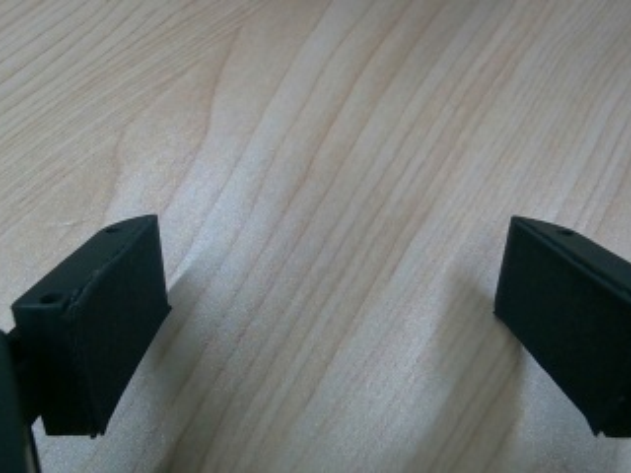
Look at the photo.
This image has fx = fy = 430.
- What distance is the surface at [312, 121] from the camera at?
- Around 12.7 centimetres.
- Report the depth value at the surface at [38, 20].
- The depth is 14.2 centimetres.
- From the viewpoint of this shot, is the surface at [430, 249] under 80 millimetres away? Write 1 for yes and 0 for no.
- 0
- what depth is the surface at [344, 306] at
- 10.2 centimetres.
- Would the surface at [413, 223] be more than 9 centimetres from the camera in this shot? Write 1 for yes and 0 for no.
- 1
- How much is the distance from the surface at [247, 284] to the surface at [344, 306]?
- Roughly 2.4 centimetres.
